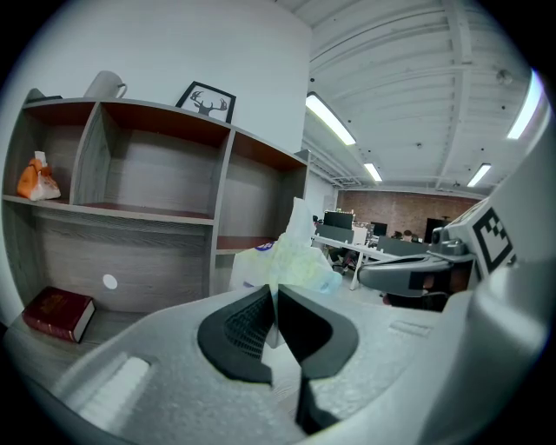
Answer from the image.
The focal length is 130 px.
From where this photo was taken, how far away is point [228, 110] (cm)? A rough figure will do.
About 30 centimeters from the camera.
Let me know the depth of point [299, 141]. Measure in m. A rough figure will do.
0.53 meters or so.
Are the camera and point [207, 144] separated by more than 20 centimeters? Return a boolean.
True
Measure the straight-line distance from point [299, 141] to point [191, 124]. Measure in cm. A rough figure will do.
Straight line: 45 centimeters.
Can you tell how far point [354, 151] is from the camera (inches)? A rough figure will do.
99 inches, roughly.
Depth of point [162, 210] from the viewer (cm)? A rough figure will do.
The camera is 25 centimeters from point [162, 210].
